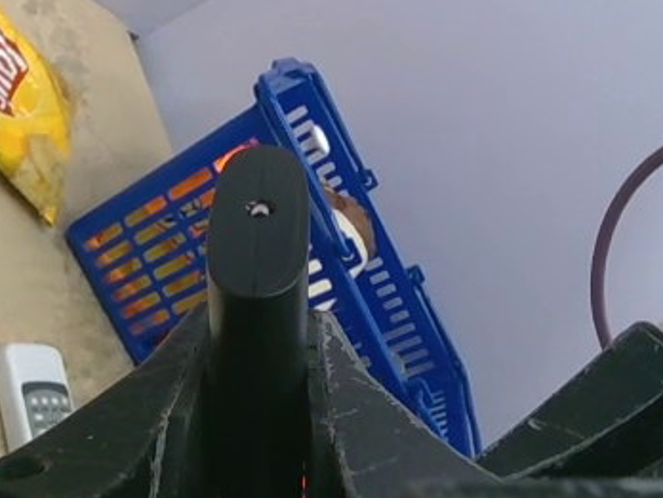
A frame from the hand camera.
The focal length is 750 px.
Estimate the distance between the camera and the point at (75,289). (in cm) Write numbers in words.
=> Fifty-seven centimetres
What is the distance between the camera and the point at (343,388)? (in cm) Write numbers in words.
=> Ten centimetres
Say which is nearer to the lens: the point at (583,290) or the point at (242,409).
=> The point at (242,409)
